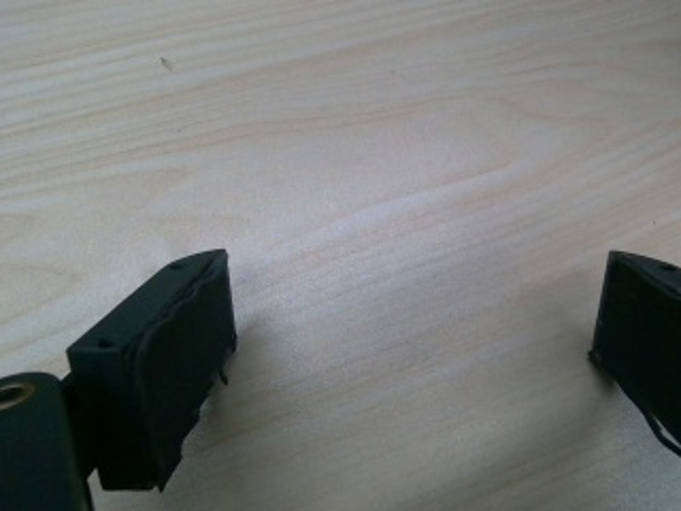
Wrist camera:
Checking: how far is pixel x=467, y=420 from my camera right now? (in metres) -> 0.096 m
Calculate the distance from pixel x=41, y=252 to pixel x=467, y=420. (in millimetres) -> 111 mm
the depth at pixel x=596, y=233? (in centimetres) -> 11.4 cm
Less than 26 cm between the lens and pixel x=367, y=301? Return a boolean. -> true
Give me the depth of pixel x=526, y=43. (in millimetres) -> 148 mm
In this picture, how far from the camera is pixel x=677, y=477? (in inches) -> 3.4 in
